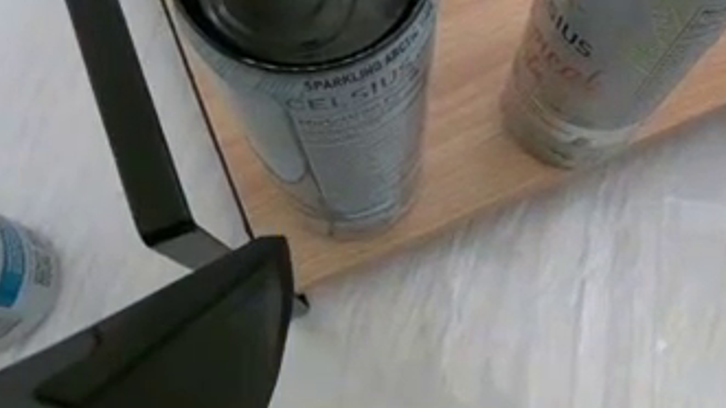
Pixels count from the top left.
So which is further, point <466, 102> or point <1, 38>? Answer: point <1, 38>
So which is further, point <194, 183> or point <393, 112>? Answer: point <194, 183>
How far does point <597, 273> lie from the point of view of this shot? A rough figure will do. Write numbers in words. Answer: thirty-two centimetres
What's the distance from my viewpoint to point <384, 242>? A rough figure will do. Write numbers in words. Answer: twenty-nine centimetres
